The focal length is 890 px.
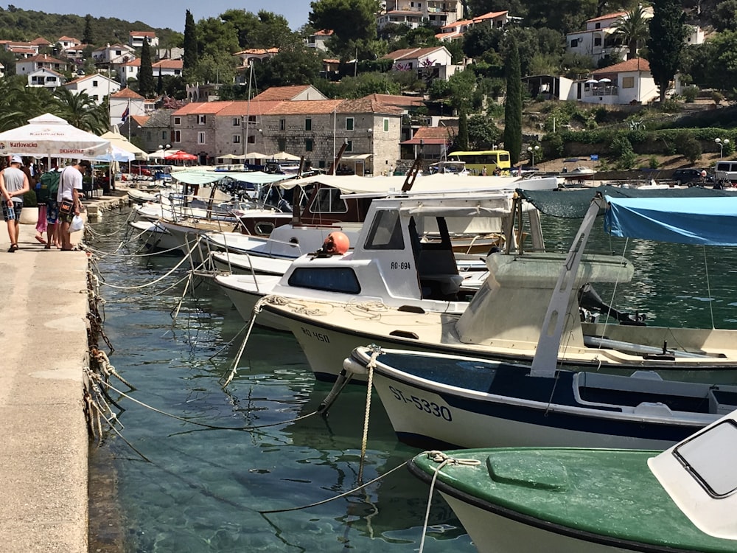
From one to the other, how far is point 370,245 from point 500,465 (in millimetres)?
7724

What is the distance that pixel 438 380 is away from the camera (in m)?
9.73

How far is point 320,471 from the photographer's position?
10.1 m

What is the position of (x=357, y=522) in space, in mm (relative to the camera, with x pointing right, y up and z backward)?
(-106, -2432, -8781)

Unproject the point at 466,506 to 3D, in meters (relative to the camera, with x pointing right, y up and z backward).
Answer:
(0.73, -1.72, -6.64)

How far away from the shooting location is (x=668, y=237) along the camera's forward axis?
9141 millimetres

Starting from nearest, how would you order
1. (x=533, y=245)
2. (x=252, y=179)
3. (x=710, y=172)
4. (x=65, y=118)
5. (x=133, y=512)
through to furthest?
(x=133, y=512) < (x=533, y=245) < (x=252, y=179) < (x=65, y=118) < (x=710, y=172)

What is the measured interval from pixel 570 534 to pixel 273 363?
9.94m

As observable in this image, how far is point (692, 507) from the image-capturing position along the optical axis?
6.11m

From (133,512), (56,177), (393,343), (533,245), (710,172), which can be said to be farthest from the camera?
(710,172)

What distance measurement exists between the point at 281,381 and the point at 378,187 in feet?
21.1

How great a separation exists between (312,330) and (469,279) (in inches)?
164

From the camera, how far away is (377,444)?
36.0 ft

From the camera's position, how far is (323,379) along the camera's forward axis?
1327 centimetres

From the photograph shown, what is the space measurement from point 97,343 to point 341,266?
453 centimetres

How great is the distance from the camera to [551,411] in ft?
29.0

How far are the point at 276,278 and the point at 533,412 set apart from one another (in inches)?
396

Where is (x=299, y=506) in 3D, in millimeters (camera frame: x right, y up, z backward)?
(-711, -2369, -9156)

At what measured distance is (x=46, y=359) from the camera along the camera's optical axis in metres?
10.4

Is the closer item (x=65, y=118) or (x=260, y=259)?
(x=260, y=259)

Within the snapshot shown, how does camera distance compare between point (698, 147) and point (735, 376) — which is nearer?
point (735, 376)

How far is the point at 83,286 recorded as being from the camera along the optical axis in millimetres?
15398

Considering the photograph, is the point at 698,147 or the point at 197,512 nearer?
the point at 197,512
